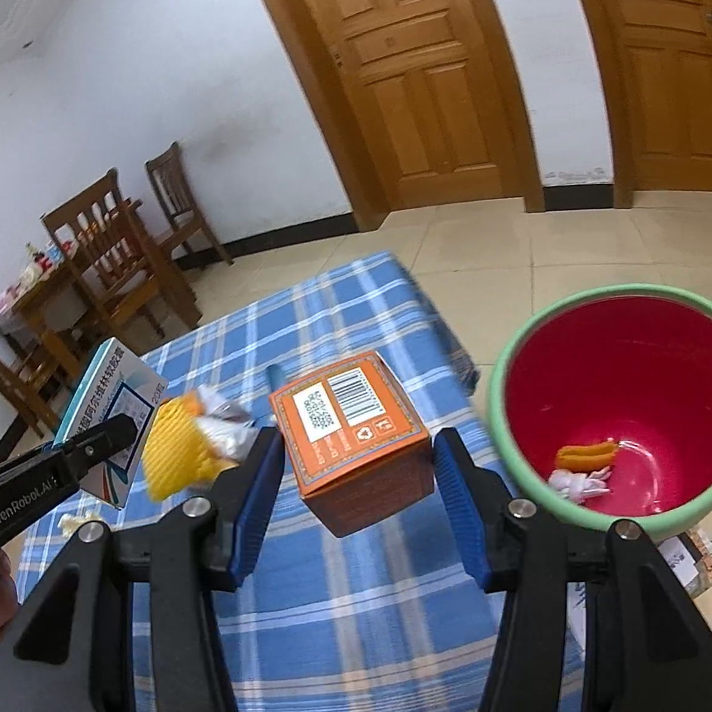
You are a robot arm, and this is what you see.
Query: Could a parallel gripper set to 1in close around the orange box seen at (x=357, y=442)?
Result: no
